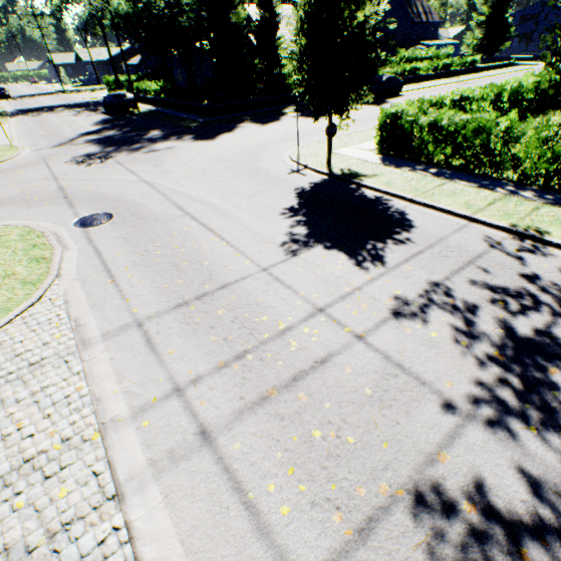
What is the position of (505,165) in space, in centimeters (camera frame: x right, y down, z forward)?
(709, -363, 998)

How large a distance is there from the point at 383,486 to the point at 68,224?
1043 cm

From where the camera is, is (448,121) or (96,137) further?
(96,137)

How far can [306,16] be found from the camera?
392 inches

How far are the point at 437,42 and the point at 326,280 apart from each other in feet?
241

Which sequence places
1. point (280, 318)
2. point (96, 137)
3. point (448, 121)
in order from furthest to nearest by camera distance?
point (96, 137), point (448, 121), point (280, 318)

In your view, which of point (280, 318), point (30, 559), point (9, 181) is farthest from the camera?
point (9, 181)

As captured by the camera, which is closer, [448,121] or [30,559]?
[30,559]

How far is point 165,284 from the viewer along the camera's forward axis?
22.3 ft

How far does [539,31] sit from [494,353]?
327ft

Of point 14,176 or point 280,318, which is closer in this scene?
point 280,318

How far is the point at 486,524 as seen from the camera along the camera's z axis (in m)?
3.11

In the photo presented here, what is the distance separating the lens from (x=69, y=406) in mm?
4483

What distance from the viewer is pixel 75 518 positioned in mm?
3377

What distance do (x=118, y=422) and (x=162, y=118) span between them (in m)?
26.4

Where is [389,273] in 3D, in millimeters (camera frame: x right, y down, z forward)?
(2272, -144, 6618)

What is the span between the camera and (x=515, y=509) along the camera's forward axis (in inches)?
126

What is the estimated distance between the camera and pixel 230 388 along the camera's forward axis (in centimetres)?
457

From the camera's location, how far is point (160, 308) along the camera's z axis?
6137 millimetres

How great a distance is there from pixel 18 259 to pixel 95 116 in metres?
27.4

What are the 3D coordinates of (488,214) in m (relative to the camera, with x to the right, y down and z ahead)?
(5.46, -1.74, 8.33)

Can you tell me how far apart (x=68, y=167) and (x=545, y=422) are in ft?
61.2

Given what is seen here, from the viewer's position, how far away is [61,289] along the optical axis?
6.87 m
